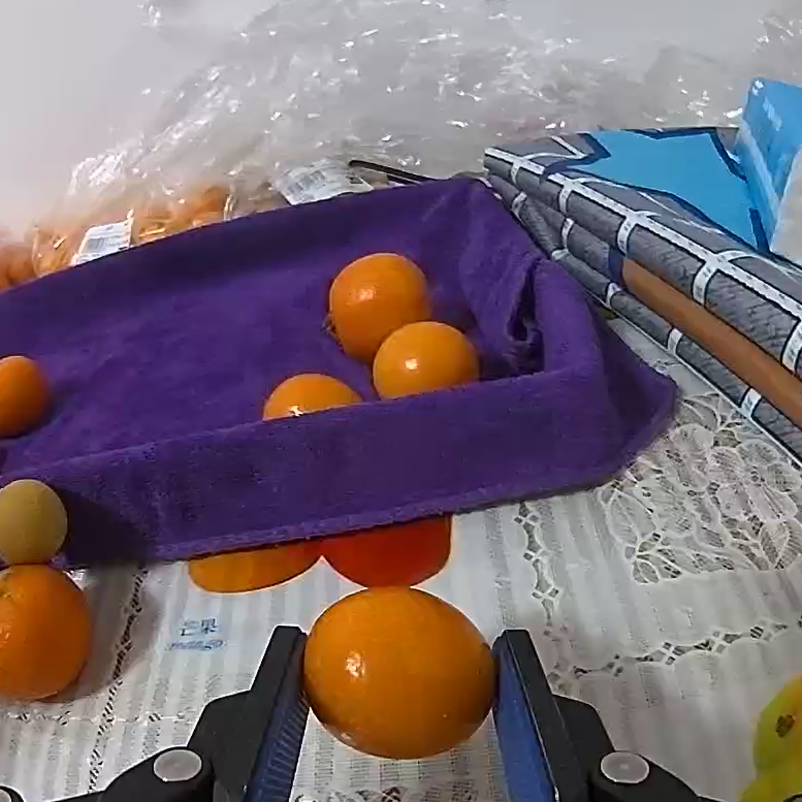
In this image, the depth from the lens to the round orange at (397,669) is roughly 10.2 cm.
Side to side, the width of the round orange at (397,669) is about 3.4 cm.
